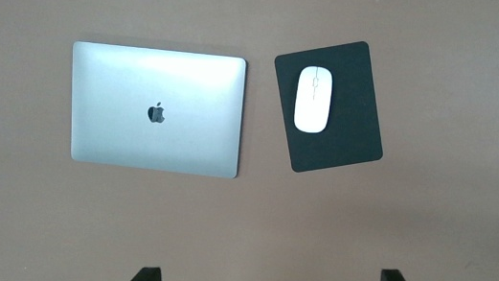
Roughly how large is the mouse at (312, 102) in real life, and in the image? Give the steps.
Real span ≈ 11.3 cm
Opposite edges: (309, 133), (317, 67)
Apparent span = √((317 - 309)² + (133 - 67)²) = 66 px
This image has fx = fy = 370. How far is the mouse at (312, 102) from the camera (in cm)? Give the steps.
Depth = focal length × real span / apparent span = 370 × 11.3 / 66 = 63.3 cm
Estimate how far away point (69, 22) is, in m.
0.65
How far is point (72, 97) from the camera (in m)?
0.66
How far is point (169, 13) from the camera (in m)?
0.64
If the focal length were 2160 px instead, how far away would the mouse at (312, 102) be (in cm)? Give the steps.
Depth = focal length × real span / apparent span = 2160 × 11.3 / 66 = 369.8 cm
